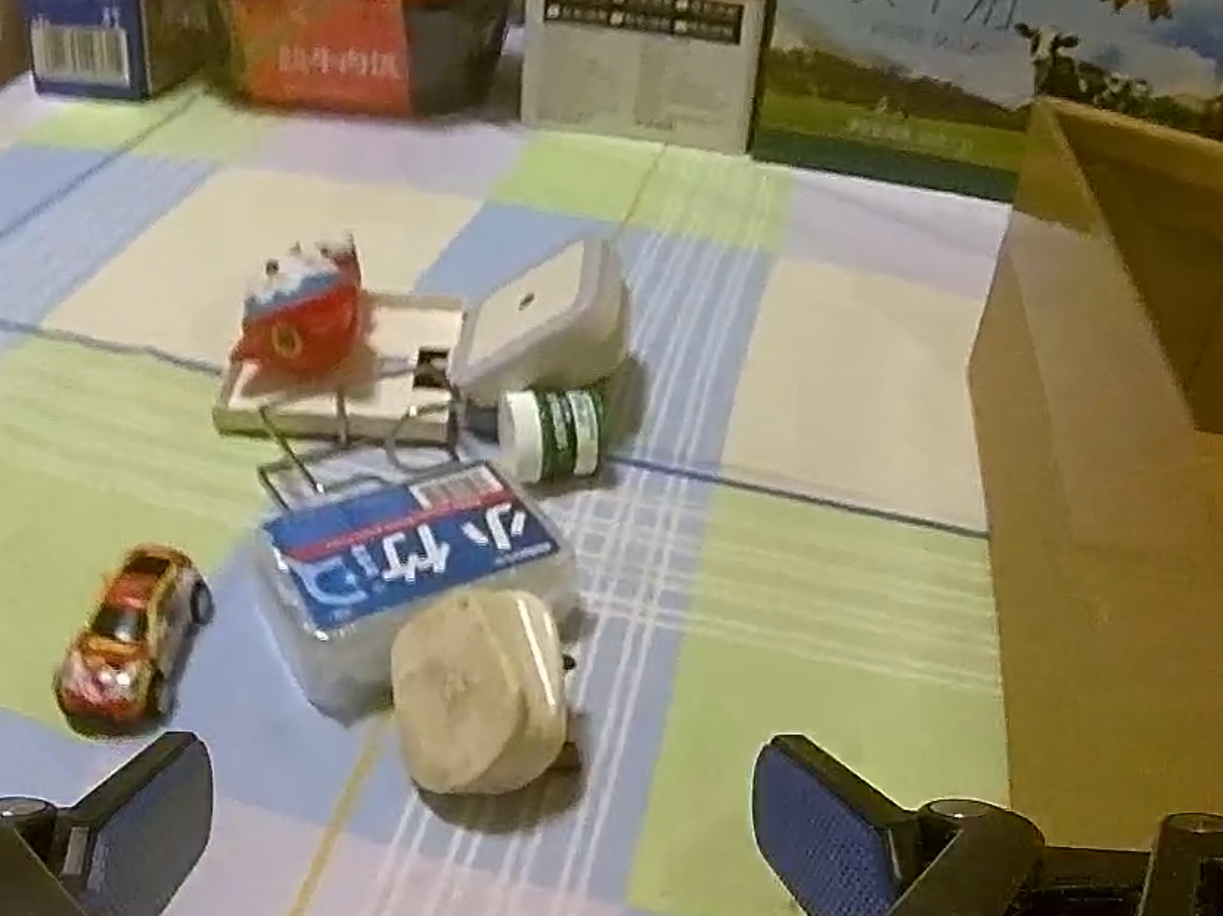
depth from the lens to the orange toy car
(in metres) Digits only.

0.297

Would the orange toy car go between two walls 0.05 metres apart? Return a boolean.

True

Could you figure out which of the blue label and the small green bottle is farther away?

small green bottle

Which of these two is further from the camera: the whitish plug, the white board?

white board

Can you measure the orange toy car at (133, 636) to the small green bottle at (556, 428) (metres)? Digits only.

0.155

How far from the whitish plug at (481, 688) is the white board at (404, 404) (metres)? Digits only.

0.167

